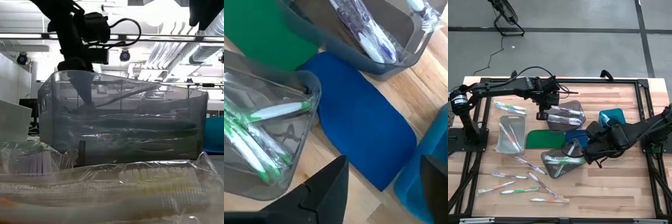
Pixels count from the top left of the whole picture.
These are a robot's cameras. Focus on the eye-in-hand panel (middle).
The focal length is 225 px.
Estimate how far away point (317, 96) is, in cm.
24.4
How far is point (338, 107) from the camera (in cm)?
31.7
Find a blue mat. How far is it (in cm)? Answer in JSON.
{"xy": [362, 131], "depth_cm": 32.1}
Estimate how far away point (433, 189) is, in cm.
8.9
